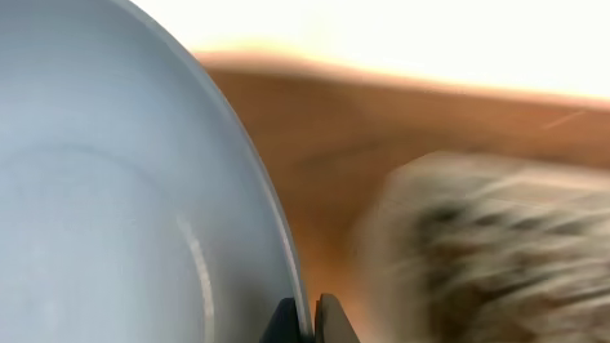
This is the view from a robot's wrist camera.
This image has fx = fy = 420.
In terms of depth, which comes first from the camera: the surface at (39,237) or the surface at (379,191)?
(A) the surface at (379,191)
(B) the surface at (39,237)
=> B
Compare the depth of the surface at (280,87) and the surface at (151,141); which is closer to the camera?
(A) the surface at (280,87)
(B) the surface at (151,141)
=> B
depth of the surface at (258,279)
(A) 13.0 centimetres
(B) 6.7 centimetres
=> A
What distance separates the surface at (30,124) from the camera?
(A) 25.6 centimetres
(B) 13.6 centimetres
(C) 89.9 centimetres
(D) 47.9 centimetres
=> B
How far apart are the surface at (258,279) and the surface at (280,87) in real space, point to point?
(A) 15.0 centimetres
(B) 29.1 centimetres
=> B
